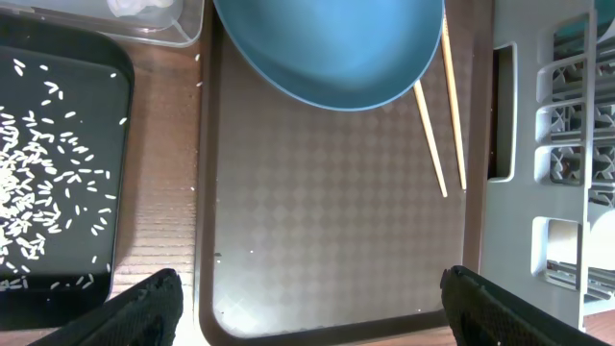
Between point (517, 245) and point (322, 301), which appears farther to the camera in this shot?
point (517, 245)

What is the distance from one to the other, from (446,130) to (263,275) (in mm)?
241

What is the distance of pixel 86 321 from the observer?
6.2 centimetres

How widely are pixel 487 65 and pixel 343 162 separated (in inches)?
8.12

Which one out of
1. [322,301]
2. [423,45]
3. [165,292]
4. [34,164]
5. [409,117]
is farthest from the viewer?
[409,117]

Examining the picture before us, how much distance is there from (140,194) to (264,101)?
0.125 meters

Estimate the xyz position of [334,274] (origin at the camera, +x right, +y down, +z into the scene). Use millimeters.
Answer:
(24, 97, 299)

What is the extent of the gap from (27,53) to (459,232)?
0.415 meters

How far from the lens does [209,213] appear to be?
257 mm

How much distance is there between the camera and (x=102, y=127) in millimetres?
230

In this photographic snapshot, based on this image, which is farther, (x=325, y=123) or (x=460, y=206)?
(x=460, y=206)

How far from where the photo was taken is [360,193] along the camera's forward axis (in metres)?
0.306

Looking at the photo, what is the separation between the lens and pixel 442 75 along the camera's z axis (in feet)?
1.097

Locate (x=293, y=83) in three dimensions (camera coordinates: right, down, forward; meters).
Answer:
(-0.014, -0.076, 0.264)

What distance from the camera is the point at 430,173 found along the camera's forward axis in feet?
1.092

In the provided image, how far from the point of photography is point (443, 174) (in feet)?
1.111

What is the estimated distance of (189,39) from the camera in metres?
0.247

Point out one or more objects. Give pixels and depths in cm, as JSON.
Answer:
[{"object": "black tray", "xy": [86, 48], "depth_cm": 21.6}]
